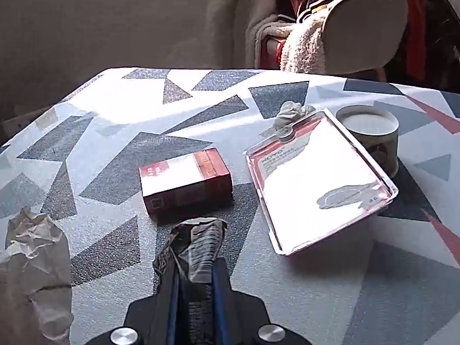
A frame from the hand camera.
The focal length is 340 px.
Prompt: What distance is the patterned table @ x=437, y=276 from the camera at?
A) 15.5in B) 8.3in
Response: B

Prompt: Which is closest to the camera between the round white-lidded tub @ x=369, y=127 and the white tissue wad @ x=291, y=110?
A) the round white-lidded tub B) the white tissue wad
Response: A

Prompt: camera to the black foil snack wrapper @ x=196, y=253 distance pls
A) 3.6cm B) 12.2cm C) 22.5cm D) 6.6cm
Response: B

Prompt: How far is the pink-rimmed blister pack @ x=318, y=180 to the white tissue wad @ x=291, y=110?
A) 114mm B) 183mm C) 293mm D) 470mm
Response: A

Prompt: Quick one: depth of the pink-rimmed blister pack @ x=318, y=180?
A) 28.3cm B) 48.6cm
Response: A

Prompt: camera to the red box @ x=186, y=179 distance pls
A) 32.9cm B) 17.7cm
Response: A

